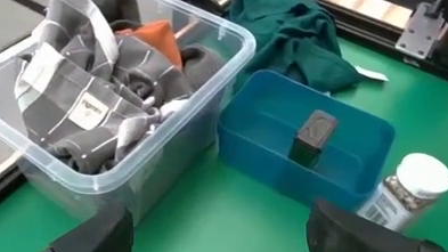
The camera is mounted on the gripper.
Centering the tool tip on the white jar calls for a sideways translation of one hundred ninety-nine millimetres to the right.
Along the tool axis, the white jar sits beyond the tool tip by two hundred thirteen millimetres.
